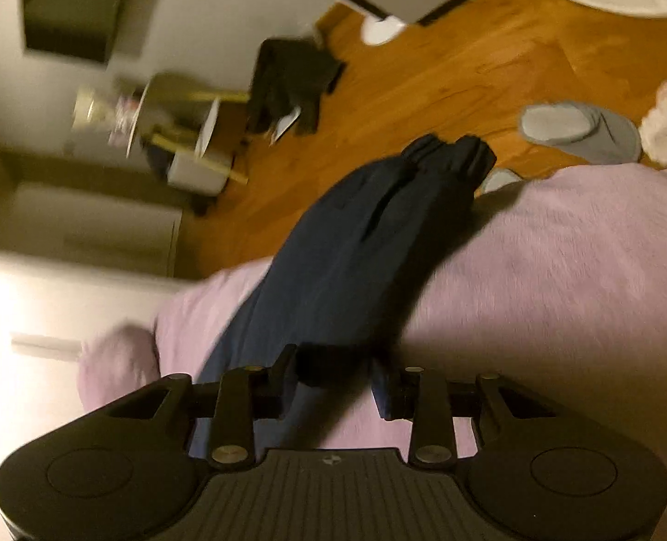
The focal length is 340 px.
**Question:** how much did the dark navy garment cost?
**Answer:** can't tell from the photo

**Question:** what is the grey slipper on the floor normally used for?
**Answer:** wearing on your foot indoors

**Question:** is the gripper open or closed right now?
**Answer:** it's open, with a gap between the two jaws.

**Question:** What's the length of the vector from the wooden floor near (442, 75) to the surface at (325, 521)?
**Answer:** I'd say 100.5 cm.

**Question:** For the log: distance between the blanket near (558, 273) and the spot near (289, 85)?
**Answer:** I get 139.0 cm.

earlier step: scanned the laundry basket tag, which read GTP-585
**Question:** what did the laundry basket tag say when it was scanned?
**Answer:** the tag read GTP-585.

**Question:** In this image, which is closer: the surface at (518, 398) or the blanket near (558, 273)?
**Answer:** The surface at (518, 398) is closer to the camera.

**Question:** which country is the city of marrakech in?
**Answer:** marrakech is in morocco.

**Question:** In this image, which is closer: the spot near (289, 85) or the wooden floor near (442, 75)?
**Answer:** Pretty sure it's the wooden floor.

